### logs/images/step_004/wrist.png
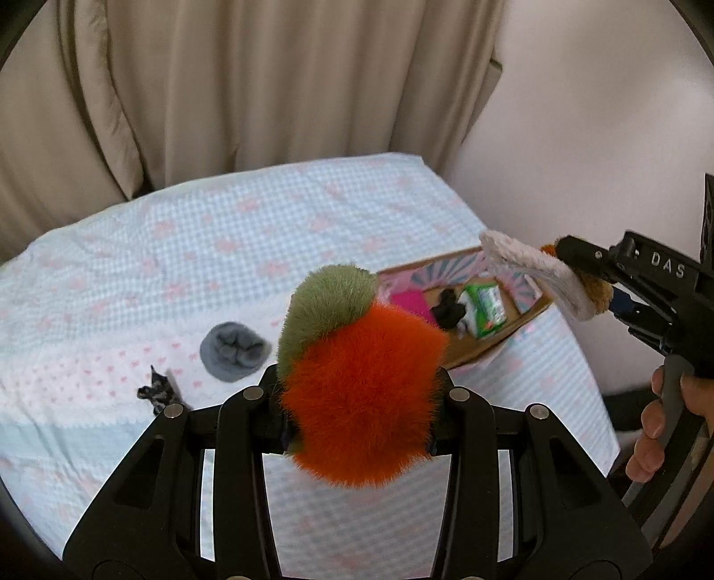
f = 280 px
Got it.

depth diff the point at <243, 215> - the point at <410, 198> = -13.3cm.
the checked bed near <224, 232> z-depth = 53.7cm.
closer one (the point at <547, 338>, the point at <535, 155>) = The point at <547, 338>.
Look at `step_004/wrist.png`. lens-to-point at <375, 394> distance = 7.1cm.
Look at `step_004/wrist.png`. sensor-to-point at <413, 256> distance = 58.9cm.
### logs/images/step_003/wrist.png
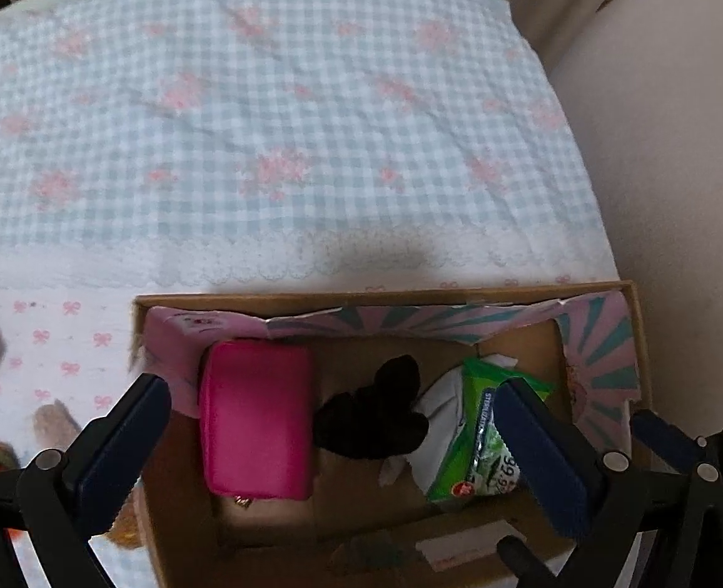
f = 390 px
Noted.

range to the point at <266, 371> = 21.3cm.
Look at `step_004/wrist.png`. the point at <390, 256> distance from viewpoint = 57.8cm.
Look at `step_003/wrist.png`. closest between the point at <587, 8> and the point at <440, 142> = The point at <440, 142>.
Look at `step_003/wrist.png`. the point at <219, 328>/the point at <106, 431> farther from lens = The point at <219, 328>.
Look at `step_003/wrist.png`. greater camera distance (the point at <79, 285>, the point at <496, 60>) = The point at <496, 60>.
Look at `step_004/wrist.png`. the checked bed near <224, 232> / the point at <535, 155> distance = 84.8cm.
